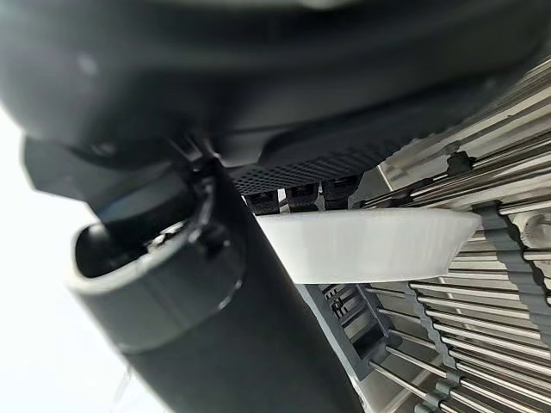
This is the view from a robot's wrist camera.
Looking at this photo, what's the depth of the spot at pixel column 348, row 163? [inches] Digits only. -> 3.3
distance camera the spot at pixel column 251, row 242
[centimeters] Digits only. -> 6.6
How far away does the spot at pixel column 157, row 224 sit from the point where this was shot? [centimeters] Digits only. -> 6.1
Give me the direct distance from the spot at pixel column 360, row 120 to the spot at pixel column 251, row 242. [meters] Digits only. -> 0.040
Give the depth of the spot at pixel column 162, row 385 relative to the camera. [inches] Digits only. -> 2.4
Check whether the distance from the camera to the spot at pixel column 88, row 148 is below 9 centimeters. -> Yes.
